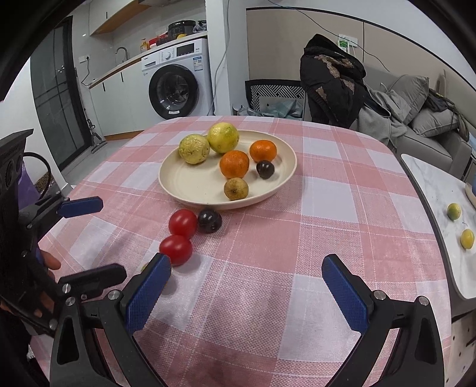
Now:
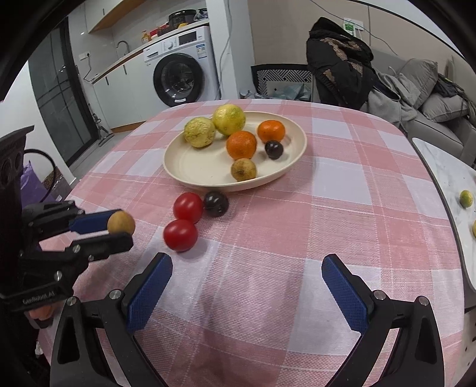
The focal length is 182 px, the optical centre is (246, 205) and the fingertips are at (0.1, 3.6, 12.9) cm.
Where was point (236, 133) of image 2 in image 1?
[230, 152]
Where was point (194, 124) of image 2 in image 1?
[189, 141]
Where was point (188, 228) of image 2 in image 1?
[183, 243]
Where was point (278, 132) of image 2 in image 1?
[270, 152]
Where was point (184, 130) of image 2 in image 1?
[180, 146]
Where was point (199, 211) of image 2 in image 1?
[193, 227]
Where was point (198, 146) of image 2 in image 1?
[192, 163]
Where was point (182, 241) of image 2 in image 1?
[177, 255]
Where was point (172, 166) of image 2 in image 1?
[167, 181]
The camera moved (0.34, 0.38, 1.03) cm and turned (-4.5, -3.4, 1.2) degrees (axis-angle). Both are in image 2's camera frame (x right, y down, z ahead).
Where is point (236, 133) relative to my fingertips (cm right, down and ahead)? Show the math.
Same point in image 1: (230, 152)
Lens distortion: small
Corrected for the turn = (230, 152) rotated by (4.5, 3.4, -1.2) degrees = (239, 137)
Disparity in y = 137 - 133 = 4 px, too small to triangulate
Depth ≈ 21.5 cm
Right of the camera ≈ -1.3 cm
Down from the camera ≈ -9.0 cm
From the fingertips = (right, down, depth) - fingertips = (-1.3, -9.0, 21.5) - (0.1, 3.6, 12.9) = (-1.4, -12.6, 8.6) cm
Would closing now pinch that exact spot? no
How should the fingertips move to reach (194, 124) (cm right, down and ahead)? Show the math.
Same point in image 1: (189, 141)
Lens distortion: too large to triangulate
Depth ≈ 23.6 cm
Right of the camera ≈ -7.5 cm
Down from the camera ≈ -11.7 cm
From the fingertips = (right, down, depth) - fingertips = (-7.5, -11.7, 23.6) - (0.1, 3.6, 12.9) = (-7.6, -15.3, 10.7) cm
Would closing now pinch that exact spot? no
